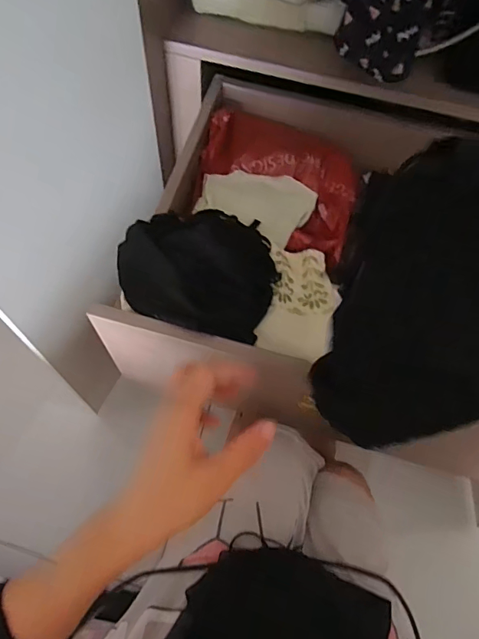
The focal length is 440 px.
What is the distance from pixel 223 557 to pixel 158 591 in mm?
73

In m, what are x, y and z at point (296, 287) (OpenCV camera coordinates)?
(0.079, -0.043, 0.616)

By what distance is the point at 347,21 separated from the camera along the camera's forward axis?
567 millimetres

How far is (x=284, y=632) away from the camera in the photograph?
15.66 inches

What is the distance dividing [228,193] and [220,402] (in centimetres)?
31.3

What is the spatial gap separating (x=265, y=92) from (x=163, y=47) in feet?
0.56

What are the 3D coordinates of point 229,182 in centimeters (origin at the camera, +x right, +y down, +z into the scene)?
(-1.6, -19.9, 66.9)

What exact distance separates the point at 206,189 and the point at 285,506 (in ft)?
1.50

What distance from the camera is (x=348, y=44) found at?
581mm

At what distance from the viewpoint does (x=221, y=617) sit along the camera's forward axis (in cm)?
39.5

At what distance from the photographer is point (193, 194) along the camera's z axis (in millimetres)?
688

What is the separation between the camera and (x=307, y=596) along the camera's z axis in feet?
1.35

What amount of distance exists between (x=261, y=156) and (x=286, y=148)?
1.58 inches

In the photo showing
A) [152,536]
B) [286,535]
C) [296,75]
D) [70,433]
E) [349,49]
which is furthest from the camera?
[70,433]

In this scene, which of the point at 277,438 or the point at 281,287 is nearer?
the point at 277,438

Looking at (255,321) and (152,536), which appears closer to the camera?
(152,536)

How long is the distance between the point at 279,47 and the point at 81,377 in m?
0.62

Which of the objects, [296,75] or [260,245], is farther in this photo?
[296,75]

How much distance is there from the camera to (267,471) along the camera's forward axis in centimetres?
48.4

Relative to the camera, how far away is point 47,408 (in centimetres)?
121.3

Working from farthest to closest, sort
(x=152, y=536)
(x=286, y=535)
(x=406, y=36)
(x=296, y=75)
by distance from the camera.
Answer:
1. (x=296, y=75)
2. (x=406, y=36)
3. (x=286, y=535)
4. (x=152, y=536)

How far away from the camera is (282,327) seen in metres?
0.57

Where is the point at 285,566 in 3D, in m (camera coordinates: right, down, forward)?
(0.047, 0.250, 0.424)
